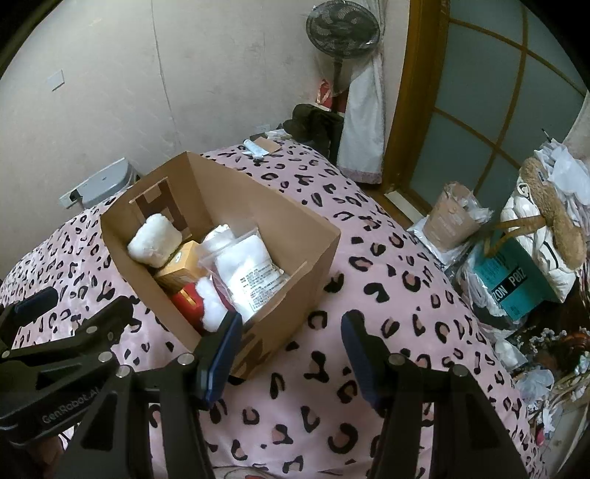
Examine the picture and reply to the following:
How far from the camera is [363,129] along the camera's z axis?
1020 mm

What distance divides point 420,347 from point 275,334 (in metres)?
0.205

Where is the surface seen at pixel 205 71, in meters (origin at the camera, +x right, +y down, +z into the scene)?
(-0.416, -0.904, 0.789)

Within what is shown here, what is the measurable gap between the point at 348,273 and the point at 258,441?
26.3 centimetres

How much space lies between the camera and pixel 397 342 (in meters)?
0.266

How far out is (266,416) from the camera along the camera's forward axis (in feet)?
0.724

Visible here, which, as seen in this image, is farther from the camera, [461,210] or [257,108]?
[257,108]

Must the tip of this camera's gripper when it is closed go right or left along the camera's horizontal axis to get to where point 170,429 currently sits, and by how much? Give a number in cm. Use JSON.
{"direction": "left", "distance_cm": 3.5}

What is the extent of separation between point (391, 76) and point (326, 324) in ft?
3.880

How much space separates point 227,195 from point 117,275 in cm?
27.1

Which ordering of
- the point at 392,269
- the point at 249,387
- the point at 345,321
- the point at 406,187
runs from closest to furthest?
the point at 345,321 < the point at 249,387 < the point at 392,269 < the point at 406,187

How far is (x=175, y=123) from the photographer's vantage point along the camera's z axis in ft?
3.036

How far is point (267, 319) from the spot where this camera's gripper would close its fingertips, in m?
0.028

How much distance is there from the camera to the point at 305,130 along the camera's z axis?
3.559 ft

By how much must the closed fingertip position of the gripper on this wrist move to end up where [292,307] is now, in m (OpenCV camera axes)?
(0.001, 0.008, 0.061)

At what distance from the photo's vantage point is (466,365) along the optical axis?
234 mm

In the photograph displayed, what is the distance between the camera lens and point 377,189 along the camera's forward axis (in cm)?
128.8

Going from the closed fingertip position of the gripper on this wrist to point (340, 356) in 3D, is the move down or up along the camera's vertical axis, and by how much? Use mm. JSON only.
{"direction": "down", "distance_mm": 90}

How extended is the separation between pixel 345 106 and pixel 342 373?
4.172 feet

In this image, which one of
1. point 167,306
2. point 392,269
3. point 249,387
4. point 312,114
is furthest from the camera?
point 312,114

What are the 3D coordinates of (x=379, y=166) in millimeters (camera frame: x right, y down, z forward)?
(502, -500, 1144)

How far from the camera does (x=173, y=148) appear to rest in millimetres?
1025

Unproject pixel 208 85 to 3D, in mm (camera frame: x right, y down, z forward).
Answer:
(-410, -856, 858)

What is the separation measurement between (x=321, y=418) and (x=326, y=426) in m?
0.012

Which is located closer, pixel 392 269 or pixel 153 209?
pixel 153 209

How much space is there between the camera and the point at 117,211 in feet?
0.712

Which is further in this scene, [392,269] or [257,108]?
[257,108]
